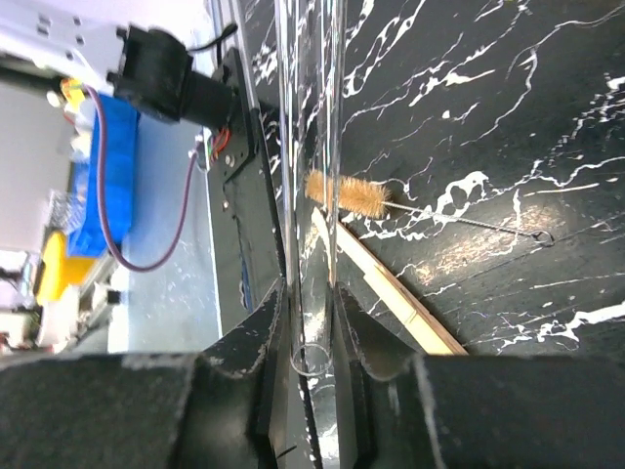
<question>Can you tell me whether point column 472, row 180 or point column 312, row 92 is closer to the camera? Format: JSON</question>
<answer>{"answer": "point column 312, row 92"}</answer>
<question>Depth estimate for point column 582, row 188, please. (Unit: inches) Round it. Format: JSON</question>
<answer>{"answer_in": 8}</answer>
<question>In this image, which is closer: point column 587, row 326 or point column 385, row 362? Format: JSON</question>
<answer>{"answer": "point column 385, row 362"}</answer>
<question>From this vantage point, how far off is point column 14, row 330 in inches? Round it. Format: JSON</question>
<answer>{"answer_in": 37}</answer>
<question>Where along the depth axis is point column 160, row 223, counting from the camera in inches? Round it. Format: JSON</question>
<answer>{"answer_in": 26}</answer>
